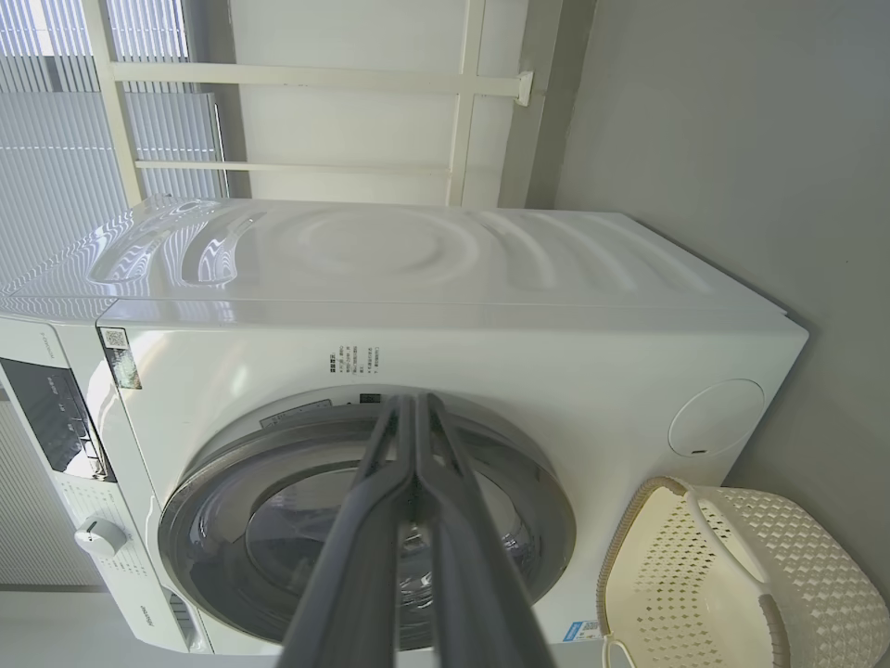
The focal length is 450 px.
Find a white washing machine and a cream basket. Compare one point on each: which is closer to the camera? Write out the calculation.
White washing machine: at (401, 268), depth ≈ 49.3 cm
Cream basket: at (771, 585), depth ≈ 34.0 cm
Comparison: 34.0 < 49.3
Closer: cream basket
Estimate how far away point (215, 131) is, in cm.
108.3
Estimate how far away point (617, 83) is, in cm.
83.1
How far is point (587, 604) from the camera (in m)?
0.651
